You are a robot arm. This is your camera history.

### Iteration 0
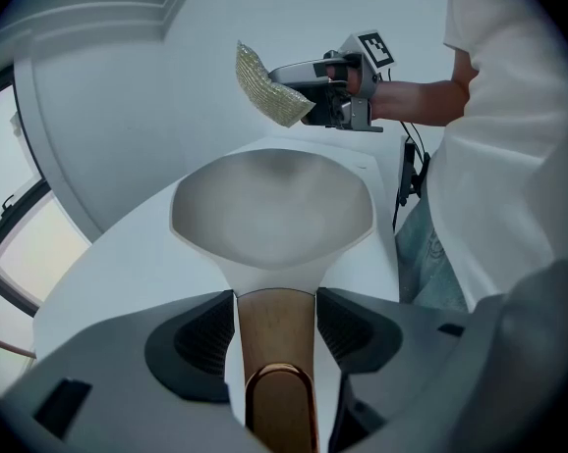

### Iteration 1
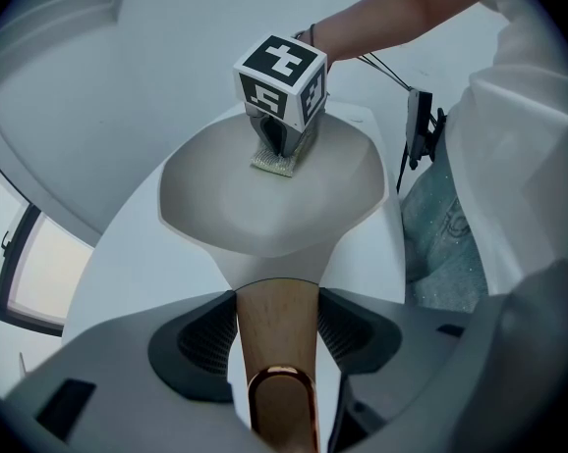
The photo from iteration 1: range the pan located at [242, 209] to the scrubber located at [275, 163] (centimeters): 11
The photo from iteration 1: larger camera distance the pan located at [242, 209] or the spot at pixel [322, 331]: pan located at [242, 209]
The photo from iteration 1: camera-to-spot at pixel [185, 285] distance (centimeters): 19
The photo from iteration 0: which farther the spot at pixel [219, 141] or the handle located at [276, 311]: spot at pixel [219, 141]
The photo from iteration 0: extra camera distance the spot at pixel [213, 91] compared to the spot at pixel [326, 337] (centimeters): 61
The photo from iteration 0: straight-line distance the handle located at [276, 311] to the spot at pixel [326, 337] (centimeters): 4
